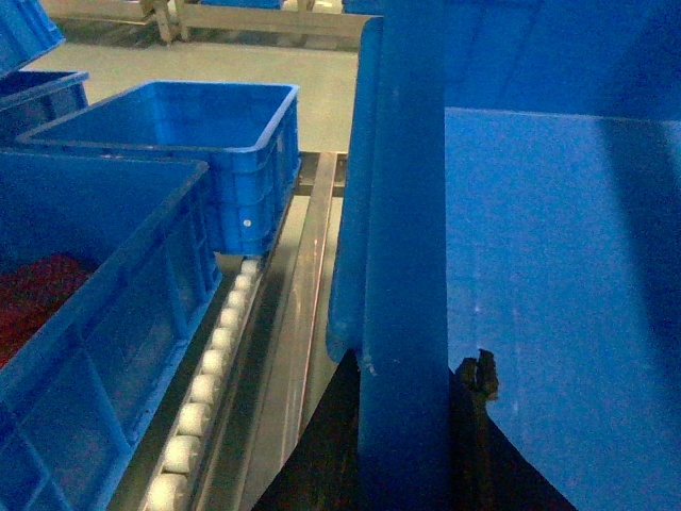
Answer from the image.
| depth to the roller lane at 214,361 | 452 mm |
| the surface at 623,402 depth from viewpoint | 220 mm |
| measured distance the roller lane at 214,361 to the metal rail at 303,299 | 120 mm |
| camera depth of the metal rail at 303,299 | 504 mm |
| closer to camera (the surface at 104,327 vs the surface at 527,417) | the surface at 527,417 |
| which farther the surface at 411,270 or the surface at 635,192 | the surface at 635,192 |
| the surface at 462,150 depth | 297 mm |
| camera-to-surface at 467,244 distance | 267 mm |
